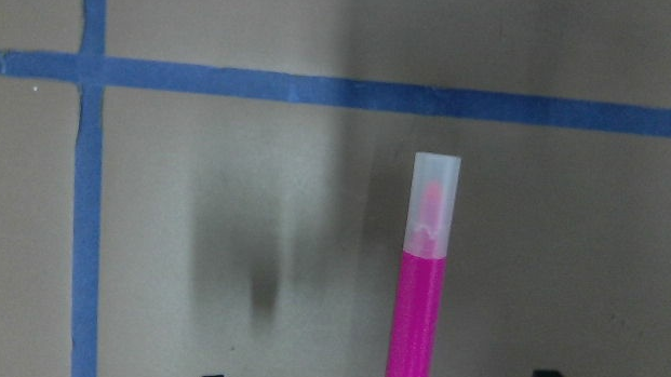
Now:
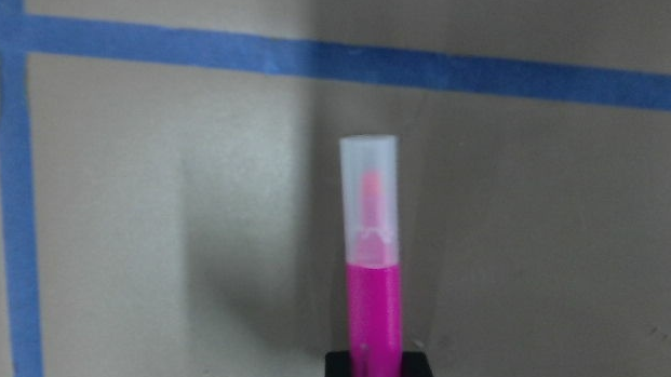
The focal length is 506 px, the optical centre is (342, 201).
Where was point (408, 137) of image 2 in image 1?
[402, 153]
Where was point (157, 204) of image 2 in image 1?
[199, 206]
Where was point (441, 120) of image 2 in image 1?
[428, 139]
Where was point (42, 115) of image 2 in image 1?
[112, 133]
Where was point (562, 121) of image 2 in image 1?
[526, 140]
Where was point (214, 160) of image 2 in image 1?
[246, 170]
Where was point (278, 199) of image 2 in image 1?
[296, 202]
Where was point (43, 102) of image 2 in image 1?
[114, 123]
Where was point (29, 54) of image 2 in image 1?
[105, 87]
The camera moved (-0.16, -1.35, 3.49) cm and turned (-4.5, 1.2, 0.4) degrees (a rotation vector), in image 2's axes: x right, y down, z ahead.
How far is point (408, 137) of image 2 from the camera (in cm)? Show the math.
In image 1: (402, 153)
Lens distortion: small
Corrected for the turn = (402, 153) rotated by (4.5, -1.2, -0.4) degrees = (391, 112)
Disparity in y = 112 - 137 = -25 px
Pixels from centre = 112 - 201 = -89 px
Depth = (focal length × move down - pixels from centre × move ahead) / disparity = (506 × (-1.35) - (-89) × 3.49) / (-25) = (-683.1 - (-310.61)) / (-25) = -372.49 / (-25) = 14.9 cm
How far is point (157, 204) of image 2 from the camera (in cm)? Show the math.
In image 1: (199, 206)
Lens distortion: small
Corrected for the turn = (199, 206) rotated by (4.5, -1.2, -0.4) degrees = (187, 167)
Disparity in y = 167 - 204 = -37 px
Pixels from centre = 167 - 201 = -34 px
Depth = (focal length × move down - pixels from centre × move ahead) / disparity = (506 × (-1.35) - (-34) × 3.49) / (-37) = (-683.1 - (-118.66)) / (-37) = -564.44 / (-37) = 15.3 cm
